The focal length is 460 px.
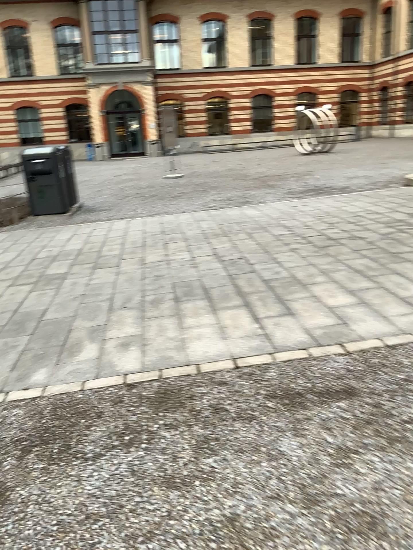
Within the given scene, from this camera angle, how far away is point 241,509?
1.81 m

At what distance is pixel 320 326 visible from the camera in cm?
336

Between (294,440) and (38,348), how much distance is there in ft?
6.92

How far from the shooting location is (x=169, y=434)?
7.62 feet

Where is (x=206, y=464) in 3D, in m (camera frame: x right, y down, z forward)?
(0.00, 0.89, 2.08)

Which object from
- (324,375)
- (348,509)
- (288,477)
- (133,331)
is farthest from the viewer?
(133,331)

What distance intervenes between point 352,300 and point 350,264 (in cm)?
98

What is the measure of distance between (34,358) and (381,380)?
7.63 feet

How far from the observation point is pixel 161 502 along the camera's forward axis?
1.88m

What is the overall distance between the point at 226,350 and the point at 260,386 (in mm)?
503

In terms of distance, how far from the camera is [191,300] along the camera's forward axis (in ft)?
13.4

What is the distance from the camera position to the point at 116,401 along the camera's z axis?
266 centimetres

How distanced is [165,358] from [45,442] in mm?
974

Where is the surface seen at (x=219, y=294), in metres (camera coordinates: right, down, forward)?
(0.13, 0.23, 4.18)

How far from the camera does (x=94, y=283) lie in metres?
4.80

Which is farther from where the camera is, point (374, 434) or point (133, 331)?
point (133, 331)

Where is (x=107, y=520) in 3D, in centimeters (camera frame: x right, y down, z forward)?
(-39, 101, 183)

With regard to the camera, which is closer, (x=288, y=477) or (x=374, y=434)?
(x=288, y=477)

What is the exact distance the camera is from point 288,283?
14.1ft

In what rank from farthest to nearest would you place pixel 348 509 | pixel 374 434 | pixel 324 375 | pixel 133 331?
pixel 133 331 → pixel 324 375 → pixel 374 434 → pixel 348 509

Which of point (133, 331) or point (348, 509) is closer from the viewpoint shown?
point (348, 509)

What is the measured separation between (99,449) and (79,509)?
37 cm

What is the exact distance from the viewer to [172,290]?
441cm
